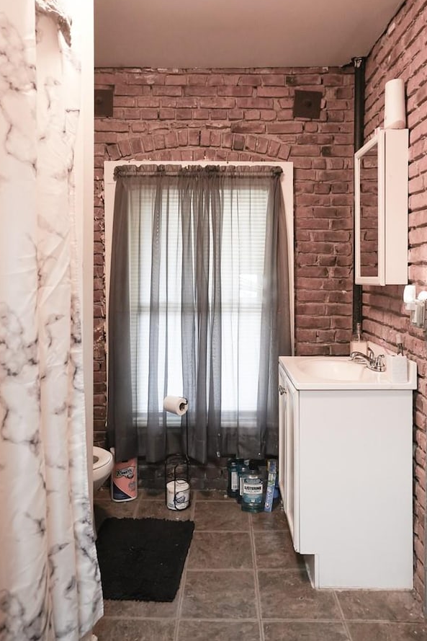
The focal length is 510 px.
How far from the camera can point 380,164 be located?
2520mm

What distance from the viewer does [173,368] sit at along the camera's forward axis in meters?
3.44

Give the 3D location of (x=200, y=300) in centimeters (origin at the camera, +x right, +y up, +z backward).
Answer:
(-8, 13, -335)

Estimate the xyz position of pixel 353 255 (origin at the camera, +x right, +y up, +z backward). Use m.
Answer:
(0.93, 0.43, -3.42)

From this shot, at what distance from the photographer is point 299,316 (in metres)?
3.46

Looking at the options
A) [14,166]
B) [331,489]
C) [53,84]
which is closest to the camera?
[14,166]

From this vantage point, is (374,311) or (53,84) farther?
(374,311)

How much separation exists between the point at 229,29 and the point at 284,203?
41.7 inches

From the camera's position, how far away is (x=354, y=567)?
7.82 ft

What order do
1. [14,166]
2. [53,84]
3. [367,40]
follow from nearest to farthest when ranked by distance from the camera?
[14,166]
[53,84]
[367,40]

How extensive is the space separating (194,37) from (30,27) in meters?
2.03

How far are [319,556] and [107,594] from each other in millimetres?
983

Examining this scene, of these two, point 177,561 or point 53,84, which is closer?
point 53,84

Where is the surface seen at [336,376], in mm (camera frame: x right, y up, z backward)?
(710, -320, -2956)

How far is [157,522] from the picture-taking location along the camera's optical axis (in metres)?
3.02

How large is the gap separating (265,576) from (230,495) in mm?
935

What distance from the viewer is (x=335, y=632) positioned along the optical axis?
2.07 meters

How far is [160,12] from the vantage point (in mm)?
2693

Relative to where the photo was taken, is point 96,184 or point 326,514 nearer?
point 326,514

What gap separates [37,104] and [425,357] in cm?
183

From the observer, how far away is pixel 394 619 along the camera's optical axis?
216 cm

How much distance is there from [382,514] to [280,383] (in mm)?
926

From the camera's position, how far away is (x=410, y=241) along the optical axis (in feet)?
8.09
